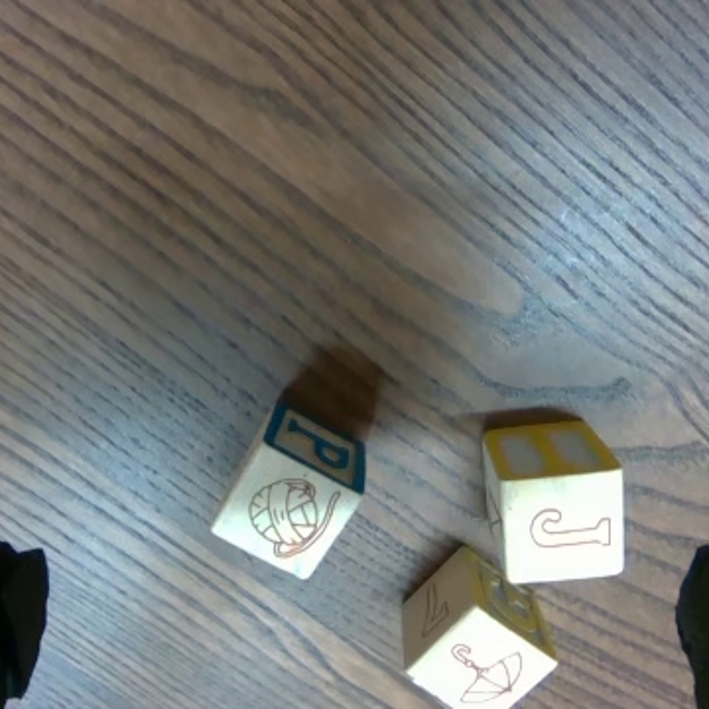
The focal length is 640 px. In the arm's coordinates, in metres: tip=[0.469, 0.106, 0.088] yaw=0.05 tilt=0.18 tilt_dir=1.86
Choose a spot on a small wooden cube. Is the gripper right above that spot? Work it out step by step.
Small wooden cube: pixel (298, 489)
Spot straight below the gripper: (347, 383)
Offset right in the image ~ -0.011 m
Offset up in the image ~ -0.018 m
Image right, in the arm's axes = (cos(yaw), sin(yaw)) = (cos(0.05), sin(0.05)) = (0.999, 0.050)
Image up, in the arm's axes = (-sin(yaw), cos(yaw)) = (-0.050, 0.999)
Move = offset right * image right + offset up * image up = -0.011 * (0.999, 0.050) + (-0.018) * (-0.050, 0.999) = (-0.010, -0.019) m
New position = tip + move = (0.469, 0.106) + (-0.010, -0.019) = (0.459, 0.087) m
Distance to move = sqrt((-0.010)**2 + (-0.019)**2) = 0.021 m
Lined up (within 0.02 m)? 0.021 >= 0.02, so no
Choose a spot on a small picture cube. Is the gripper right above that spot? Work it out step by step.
Small picture cube: pixel (552, 465)
Spot straight below the gripper: (347, 383)
Offset right in the image ~ 0.052 m
Offset up in the image ~ -0.012 m
Image right, in the arm's axes = (cos(yaw), sin(yaw)) = (cos(0.05), sin(0.05)) = (0.999, 0.050)
Image up, in the arm's axes = (-sin(yaw), cos(yaw)) = (-0.050, 0.999)
Move = offset right * image right + offset up * image up = 0.052 * (0.999, 0.050) + (-0.012) * (-0.050, 0.999) = (0.053, -0.009) m
New position = tip + move = (0.469, 0.106) + (0.053, -0.009) = (0.522, 0.097) m
Distance to move = sqrt(0.053**2 + (-0.009)**2) = 0.054 m
Lined up (within 0.02 m)? 0.054 >= 0.02, so no
